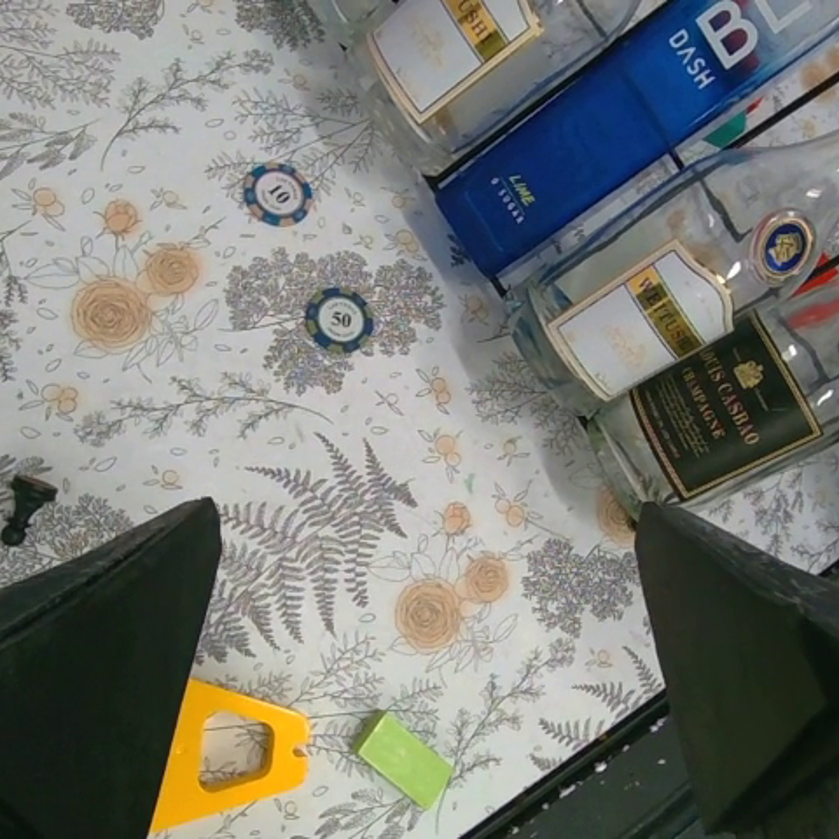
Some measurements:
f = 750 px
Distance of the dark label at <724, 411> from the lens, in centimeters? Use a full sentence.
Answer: The distance between the lens and the dark label at <724, 411> is 39.6 cm.
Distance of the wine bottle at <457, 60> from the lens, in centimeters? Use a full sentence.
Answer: The distance between the lens and the wine bottle at <457, 60> is 38.9 cm.
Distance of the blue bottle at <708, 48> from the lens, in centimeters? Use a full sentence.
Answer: The distance between the lens and the blue bottle at <708, 48> is 37.1 cm.
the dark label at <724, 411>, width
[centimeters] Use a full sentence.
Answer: From the image, the width of the dark label at <724, 411> is estimated at 7.8 cm.
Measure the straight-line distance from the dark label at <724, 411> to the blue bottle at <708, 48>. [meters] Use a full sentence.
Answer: The 3D distance between the dark label at <724, 411> and the blue bottle at <708, 48> comes to 0.183 m.
